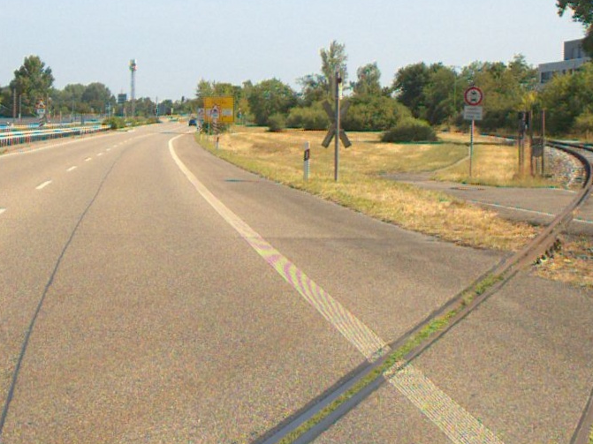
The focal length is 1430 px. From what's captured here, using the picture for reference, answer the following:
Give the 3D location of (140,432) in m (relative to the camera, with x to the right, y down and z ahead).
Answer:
(-0.72, 0.92, 6.61)

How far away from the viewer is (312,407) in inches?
287

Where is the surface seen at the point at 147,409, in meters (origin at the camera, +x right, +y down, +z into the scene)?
(-0.73, 0.88, 7.05)

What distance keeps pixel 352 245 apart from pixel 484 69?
30.5m

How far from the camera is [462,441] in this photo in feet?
22.0

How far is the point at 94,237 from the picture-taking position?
53.5 ft

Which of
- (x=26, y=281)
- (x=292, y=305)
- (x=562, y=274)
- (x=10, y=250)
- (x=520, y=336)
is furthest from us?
(x=10, y=250)

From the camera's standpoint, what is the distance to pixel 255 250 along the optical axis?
1541 centimetres

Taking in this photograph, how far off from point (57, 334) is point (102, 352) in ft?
2.54

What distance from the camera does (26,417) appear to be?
6.80 metres

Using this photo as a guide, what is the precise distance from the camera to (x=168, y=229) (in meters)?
17.7

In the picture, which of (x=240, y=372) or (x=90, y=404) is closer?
(x=90, y=404)

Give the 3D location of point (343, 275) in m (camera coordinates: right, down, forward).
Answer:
(0.41, 0.46, 13.06)

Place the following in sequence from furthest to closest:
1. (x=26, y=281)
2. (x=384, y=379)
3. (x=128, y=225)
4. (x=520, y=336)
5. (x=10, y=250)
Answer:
(x=128, y=225) → (x=10, y=250) → (x=26, y=281) → (x=520, y=336) → (x=384, y=379)

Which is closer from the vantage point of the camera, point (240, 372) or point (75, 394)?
point (75, 394)

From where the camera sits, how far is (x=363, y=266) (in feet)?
46.0

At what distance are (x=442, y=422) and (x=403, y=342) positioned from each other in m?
2.30

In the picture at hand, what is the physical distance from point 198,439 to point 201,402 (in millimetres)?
762

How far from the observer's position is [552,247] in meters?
17.6

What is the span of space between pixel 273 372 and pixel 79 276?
464cm

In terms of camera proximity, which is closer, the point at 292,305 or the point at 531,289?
the point at 292,305

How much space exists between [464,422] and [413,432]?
383 millimetres

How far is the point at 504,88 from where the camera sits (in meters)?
45.9
